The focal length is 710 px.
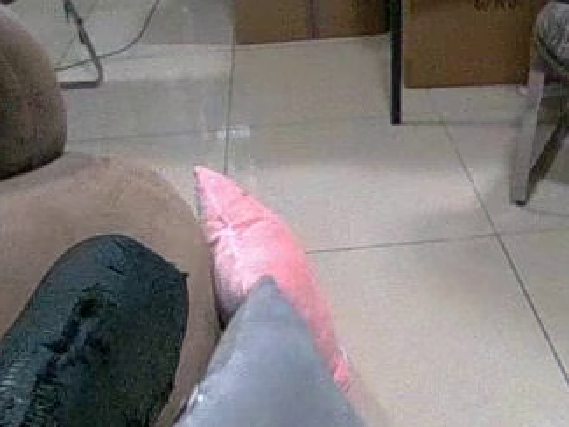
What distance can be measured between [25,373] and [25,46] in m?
0.947

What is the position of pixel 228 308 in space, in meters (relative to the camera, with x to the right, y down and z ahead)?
(-0.060, 0.107, 0.804)

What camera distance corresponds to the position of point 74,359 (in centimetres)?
6.8

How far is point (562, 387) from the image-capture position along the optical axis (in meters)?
1.021

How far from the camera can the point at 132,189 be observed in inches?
34.84

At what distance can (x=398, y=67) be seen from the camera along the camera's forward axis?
5.473 feet

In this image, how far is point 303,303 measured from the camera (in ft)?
2.842

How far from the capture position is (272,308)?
749 mm

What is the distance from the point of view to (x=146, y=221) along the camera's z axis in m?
0.823

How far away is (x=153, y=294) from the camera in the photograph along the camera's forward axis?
9.0 centimetres

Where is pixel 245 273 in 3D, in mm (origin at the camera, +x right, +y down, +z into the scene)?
(-42, 69, 817)

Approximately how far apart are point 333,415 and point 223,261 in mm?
228

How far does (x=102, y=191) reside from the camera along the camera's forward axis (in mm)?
872

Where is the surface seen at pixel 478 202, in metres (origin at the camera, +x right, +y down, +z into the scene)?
(0.400, -0.022, 1.432)

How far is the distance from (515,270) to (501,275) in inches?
1.24
